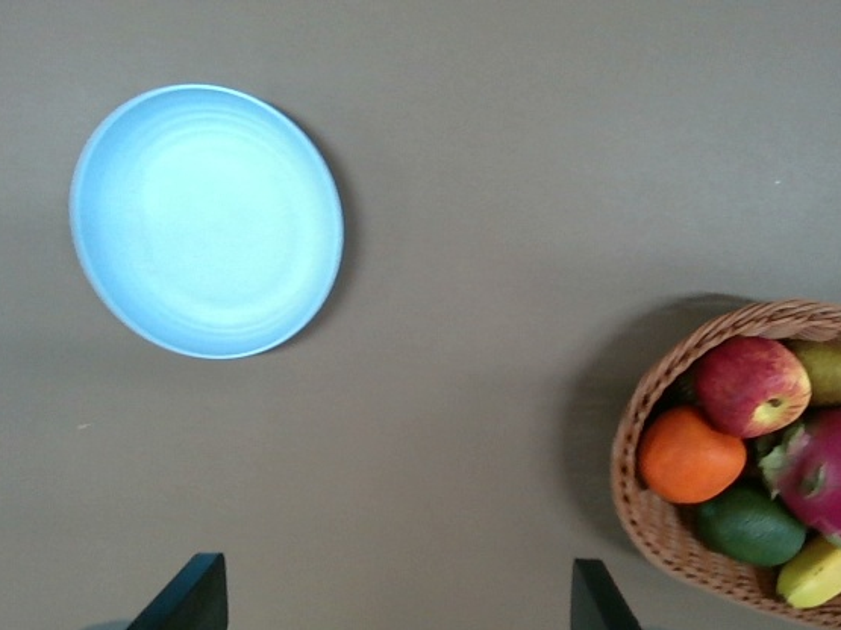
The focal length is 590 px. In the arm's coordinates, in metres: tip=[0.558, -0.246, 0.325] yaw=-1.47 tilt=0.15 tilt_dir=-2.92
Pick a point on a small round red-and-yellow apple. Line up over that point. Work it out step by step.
Small round red-and-yellow apple: at (753, 389)
Going straight down, the gripper lands at: (416, 352)
Error right in the image ≈ 0.231 m
Error up in the image ≈ -0.011 m
Image right, in the arm's axes = (cos(yaw), sin(yaw)) = (cos(-1.47), sin(-1.47)) = (0.101, -0.995)
Image up, in the arm's axes = (-sin(yaw), cos(yaw)) = (0.995, 0.101)
Move = error right × image right + error up × image up = 0.231 × (0.101, -0.995) + (-0.011) × (0.995, 0.101) = (0.012, -0.231) m
Target = tip + move = (0.558, -0.246) + (0.012, -0.231) = (0.570, -0.477) m
Distance to move = √(0.012² + (-0.231)²) = 0.231 m
Already lined up (within 0.02 m)? 0.231 ≥ 0.02, so no
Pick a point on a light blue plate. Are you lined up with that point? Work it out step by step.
Light blue plate: at (208, 227)
Going straight down, the gripper lands at: (416, 352)
Error right in the image ≈ -0.158 m
Error up in the image ≈ 0.104 m
Image right, in the arm's axes = (cos(yaw), sin(yaw)) = (cos(-1.47), sin(-1.47)) = (0.101, -0.995)
Image up, in the arm's axes = (-sin(yaw), cos(yaw)) = (0.995, 0.101)
Move = error right × image right + error up × image up = -0.158 × (0.101, -0.995) + 0.104 × (0.995, 0.101) = (0.088, 0.168) m
Target = tip + move = (0.558, -0.246) + (0.088, 0.168) = (0.646, -0.078) m
Distance to move = √(0.088² + 0.168²) = 0.190 m
Lined up (within 0.02 m)? 0.190 ≥ 0.02, so no
